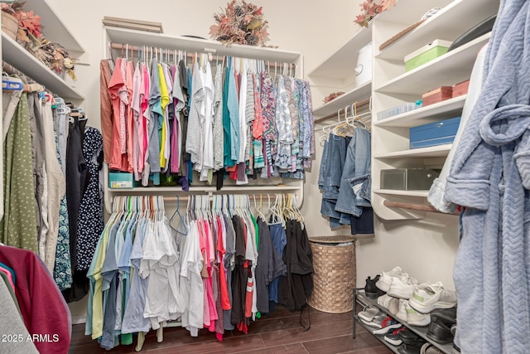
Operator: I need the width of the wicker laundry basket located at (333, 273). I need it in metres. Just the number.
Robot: 0.33
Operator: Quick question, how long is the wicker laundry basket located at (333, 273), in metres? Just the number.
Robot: 0.61
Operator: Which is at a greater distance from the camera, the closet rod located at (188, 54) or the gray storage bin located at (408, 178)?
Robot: closet rod
